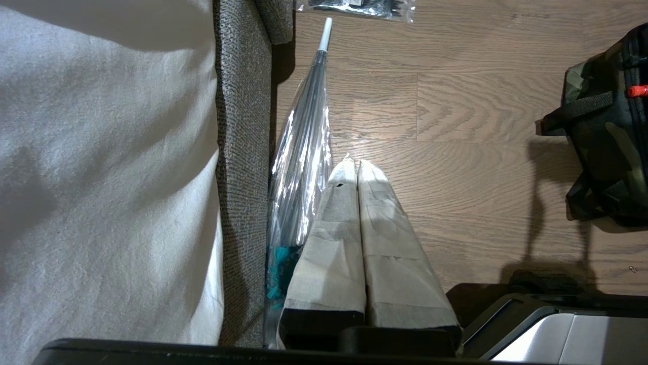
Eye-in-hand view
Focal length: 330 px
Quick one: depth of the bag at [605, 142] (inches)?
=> 21.4 inches
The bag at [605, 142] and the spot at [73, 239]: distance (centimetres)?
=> 71.2 centimetres
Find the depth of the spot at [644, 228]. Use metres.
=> 0.591 metres
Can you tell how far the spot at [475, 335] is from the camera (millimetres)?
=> 395 millimetres
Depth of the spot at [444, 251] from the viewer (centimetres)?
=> 60.7 centimetres
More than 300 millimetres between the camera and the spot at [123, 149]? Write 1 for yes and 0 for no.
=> 0
